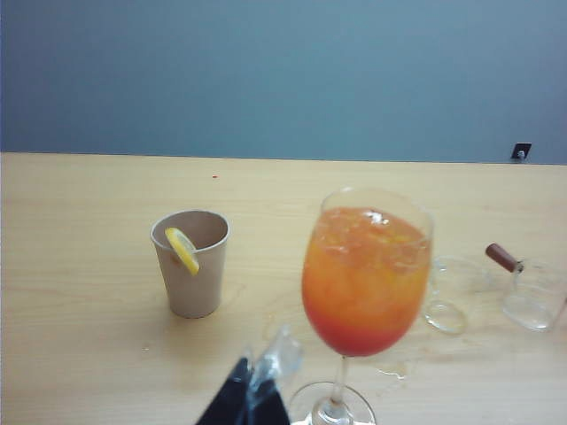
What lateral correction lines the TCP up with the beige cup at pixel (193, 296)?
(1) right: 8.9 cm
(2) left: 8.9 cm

2

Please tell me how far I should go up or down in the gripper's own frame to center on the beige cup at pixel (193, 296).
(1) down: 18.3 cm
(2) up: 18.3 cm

1

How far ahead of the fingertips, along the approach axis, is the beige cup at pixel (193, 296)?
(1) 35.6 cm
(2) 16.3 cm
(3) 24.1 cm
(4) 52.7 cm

3

